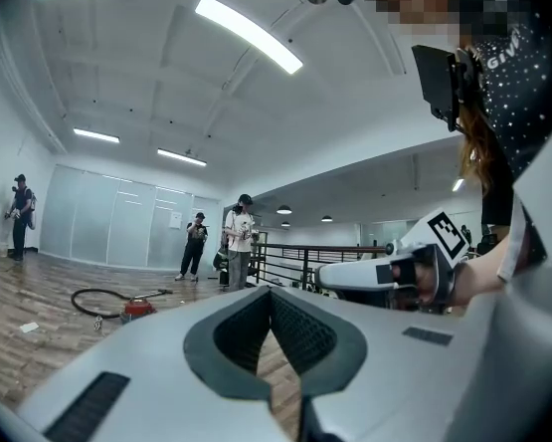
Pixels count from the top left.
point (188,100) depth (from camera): 244cm
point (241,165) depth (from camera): 472cm
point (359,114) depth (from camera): 200cm
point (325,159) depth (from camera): 242cm
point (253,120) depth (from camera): 321cm
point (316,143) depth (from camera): 261cm
